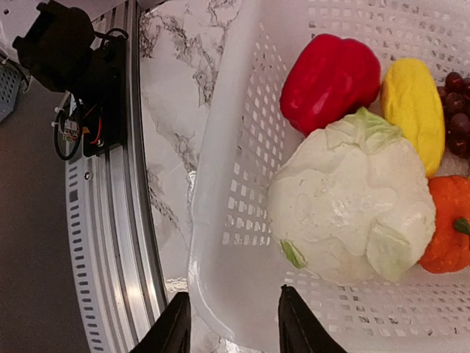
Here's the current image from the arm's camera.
**Question:** Splitting the photo into two halves along a vertical line through the gripper, is the red pepper @ (333, 79) missing from the left or right part?
**Answer:** left

**Question:** If the centre marker had to be moved to sit on the red pepper @ (333, 79), should the marker go right or left?
**Answer:** right

